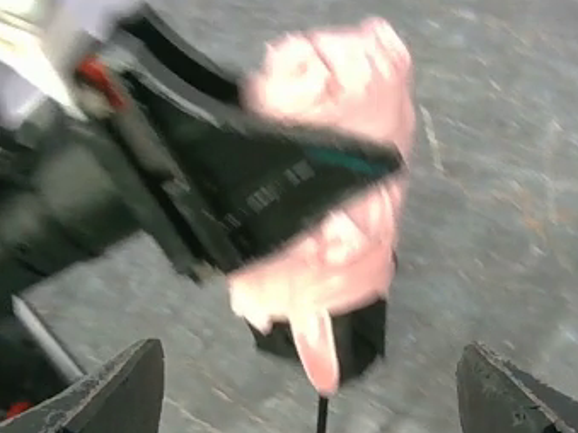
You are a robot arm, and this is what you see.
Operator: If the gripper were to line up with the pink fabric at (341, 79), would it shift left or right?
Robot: right
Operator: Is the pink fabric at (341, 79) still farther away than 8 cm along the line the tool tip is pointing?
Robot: yes
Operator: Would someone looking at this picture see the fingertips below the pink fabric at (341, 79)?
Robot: yes
